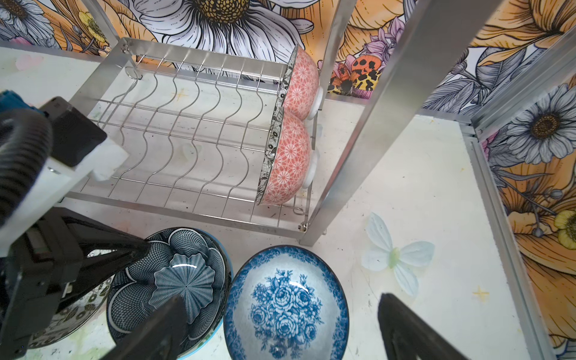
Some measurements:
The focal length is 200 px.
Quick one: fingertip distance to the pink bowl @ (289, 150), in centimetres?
about 14.1 cm
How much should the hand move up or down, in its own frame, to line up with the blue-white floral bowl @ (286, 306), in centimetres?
down by 13.2 cm
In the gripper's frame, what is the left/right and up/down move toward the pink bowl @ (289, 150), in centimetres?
right by 0.9 cm; up by 2.9 cm
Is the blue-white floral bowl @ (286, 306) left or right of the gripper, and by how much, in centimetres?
right by 0.7 cm
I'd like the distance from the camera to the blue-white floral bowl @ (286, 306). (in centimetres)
about 23.6 cm
